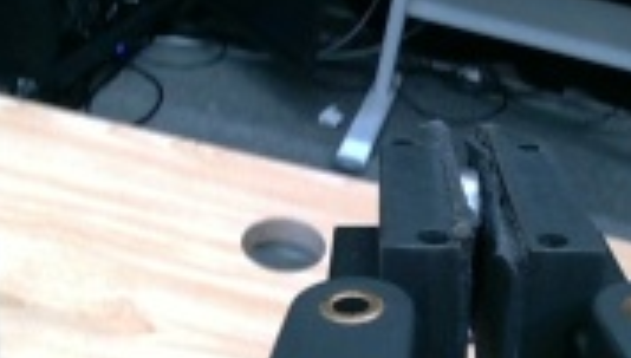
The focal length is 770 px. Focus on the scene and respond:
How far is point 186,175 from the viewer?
510 mm

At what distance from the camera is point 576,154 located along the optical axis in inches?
72.91

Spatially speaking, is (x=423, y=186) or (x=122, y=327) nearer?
(x=423, y=186)

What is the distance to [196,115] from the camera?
177.5 cm

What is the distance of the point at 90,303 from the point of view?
407 mm

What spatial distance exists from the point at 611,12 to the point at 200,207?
150.4cm

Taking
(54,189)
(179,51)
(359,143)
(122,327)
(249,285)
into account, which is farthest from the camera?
(179,51)

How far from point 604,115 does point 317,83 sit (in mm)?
789

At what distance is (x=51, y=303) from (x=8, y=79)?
4.585 ft

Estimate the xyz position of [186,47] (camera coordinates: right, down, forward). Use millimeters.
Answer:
(-329, -343, 2042)

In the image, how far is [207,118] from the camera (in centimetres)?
177.1

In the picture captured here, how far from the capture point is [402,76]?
207.0cm

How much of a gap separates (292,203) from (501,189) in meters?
0.404

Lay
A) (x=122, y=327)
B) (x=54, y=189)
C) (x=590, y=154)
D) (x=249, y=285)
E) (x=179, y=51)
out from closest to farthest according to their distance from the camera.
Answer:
(x=122, y=327) → (x=249, y=285) → (x=54, y=189) → (x=590, y=154) → (x=179, y=51)

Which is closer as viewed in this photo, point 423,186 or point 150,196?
point 423,186

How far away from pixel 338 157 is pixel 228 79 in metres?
0.424

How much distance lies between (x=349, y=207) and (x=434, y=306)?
41.9 cm

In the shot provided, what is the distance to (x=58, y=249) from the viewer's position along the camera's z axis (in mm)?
438

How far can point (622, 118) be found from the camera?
80.39 inches

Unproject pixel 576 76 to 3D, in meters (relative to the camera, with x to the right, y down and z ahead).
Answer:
(0.732, -0.289, 2.091)

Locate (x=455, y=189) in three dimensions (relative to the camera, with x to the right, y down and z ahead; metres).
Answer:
(0.018, 0.001, 0.096)

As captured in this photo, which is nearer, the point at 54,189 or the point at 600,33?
the point at 54,189

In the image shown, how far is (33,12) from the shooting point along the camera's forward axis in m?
1.589
